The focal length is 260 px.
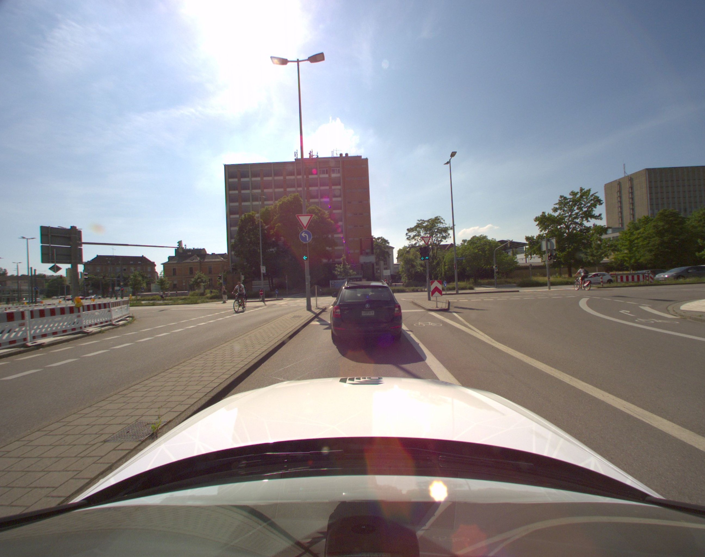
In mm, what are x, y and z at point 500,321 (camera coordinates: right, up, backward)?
(4771, -1454, -8797)

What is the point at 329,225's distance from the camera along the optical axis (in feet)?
178

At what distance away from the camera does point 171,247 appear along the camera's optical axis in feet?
80.9

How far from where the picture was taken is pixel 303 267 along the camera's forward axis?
4999cm

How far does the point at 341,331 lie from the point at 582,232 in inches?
2109

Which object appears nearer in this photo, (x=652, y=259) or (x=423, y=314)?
(x=423, y=314)

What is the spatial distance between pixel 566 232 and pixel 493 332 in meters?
50.5

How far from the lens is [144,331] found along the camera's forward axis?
997cm

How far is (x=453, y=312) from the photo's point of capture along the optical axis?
11.1 metres

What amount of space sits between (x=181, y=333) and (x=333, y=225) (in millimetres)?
47334

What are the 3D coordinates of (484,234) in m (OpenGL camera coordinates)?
(21.87, 7.25, -45.52)

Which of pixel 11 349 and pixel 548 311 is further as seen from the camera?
pixel 548 311

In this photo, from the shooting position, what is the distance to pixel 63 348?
747 cm

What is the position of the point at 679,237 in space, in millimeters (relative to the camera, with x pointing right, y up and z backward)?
(52328, 6401, -42890)

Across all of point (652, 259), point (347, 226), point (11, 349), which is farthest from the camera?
point (347, 226)

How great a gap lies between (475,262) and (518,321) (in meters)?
34.4

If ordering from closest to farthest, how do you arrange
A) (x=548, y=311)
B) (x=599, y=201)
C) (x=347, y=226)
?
(x=548, y=311) < (x=599, y=201) < (x=347, y=226)

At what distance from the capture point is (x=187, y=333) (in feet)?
27.9

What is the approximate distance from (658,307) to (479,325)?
8101 millimetres

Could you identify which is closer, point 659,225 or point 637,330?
point 637,330

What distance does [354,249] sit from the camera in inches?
3091

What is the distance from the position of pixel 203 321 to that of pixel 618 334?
46.9 feet

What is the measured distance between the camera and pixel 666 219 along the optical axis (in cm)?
4469
